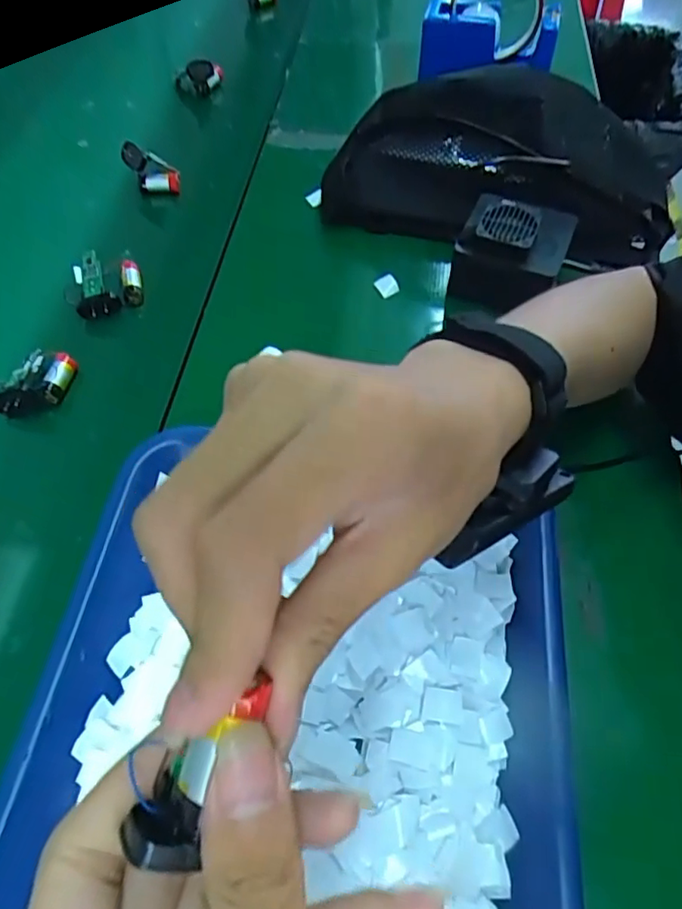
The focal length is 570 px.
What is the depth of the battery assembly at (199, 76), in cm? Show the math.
Edge pixels: (175, 79), (223, 78)
Physical span ≈ 5.2 cm
Span in the image = √((223 − 175)² + (79 − 78)²) = 48 px
Distance from the camera = focal length × physical span / span in the image = 570 × 5.2 / 48 = 61.8 cm
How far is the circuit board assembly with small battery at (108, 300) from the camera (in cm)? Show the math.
Edge pixels: (74, 284), (143, 284)
Physical span ≈ 5.5 cm
Span in the image = 143 − 74 = 69 px
Distance from the camera = focal length × physical span / span in the image = 570 × 5.5 / 69 = 45.4 cm
